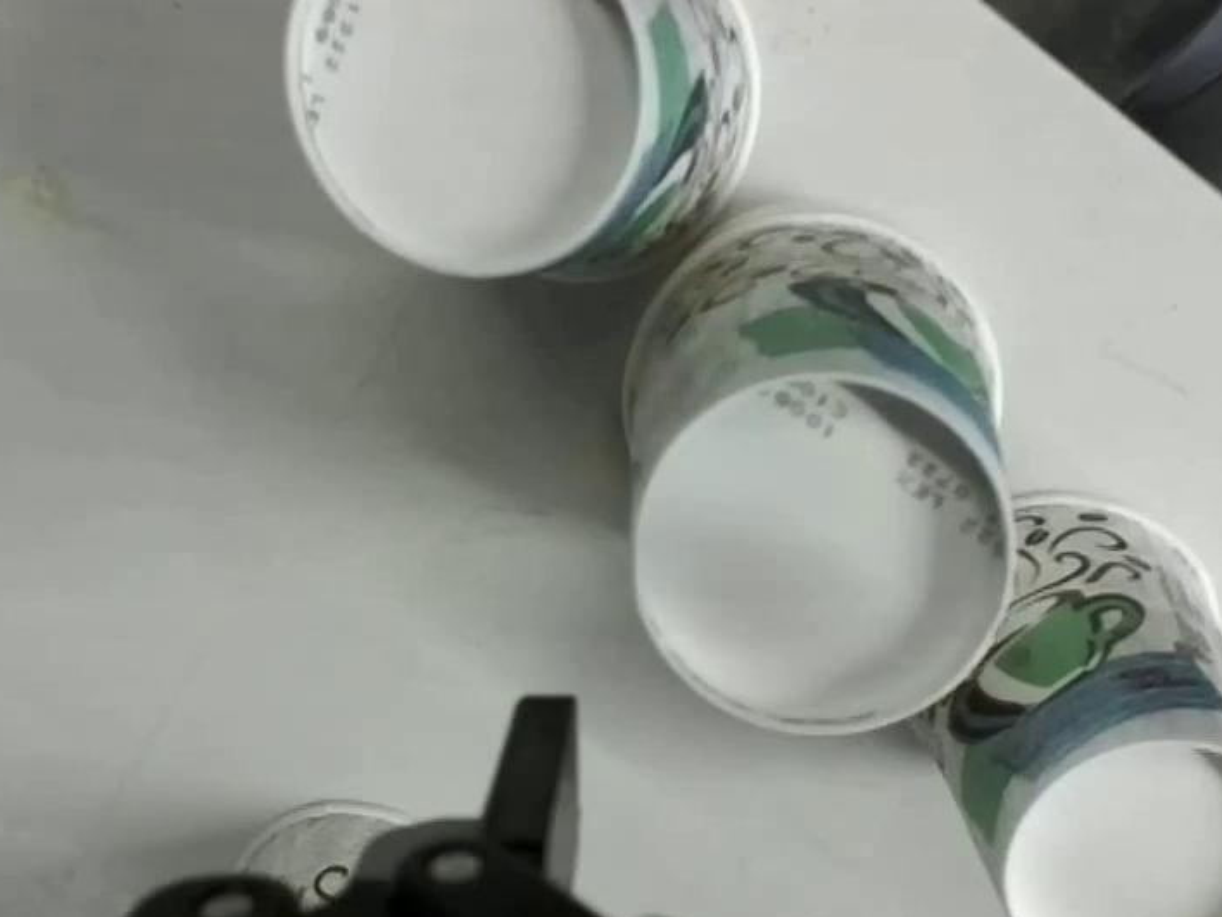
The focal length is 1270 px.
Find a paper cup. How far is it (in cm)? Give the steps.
Position in the image: (808, 391)
Opposite edges: (635, 485), (1002, 460)
Apparent span = √((1002 - 635)² + (485 - 460)²) = 368 px
True span ≈ 6.2 cm
Depth = focal length · true span / apparent span = 1270 · 6.2 / 368 = 21.4 cm
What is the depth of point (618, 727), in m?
0.370
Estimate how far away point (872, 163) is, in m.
0.307
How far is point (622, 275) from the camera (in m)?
0.312
